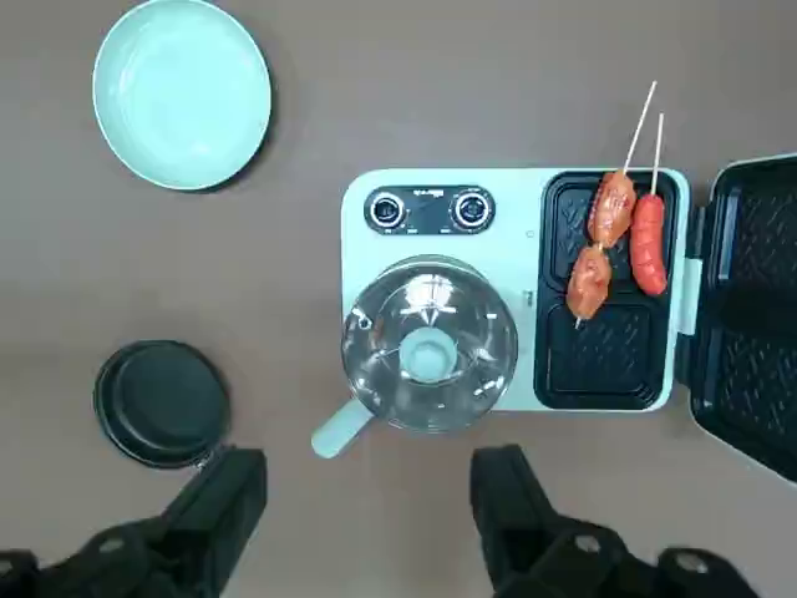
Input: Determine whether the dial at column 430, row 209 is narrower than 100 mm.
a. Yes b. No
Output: a
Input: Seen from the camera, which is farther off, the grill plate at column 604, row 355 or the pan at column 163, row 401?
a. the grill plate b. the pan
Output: b
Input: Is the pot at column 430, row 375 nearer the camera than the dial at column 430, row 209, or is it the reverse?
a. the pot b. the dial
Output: a
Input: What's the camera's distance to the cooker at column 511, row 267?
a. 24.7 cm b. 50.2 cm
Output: b
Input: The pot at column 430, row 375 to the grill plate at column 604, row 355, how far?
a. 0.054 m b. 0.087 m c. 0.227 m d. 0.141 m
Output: c
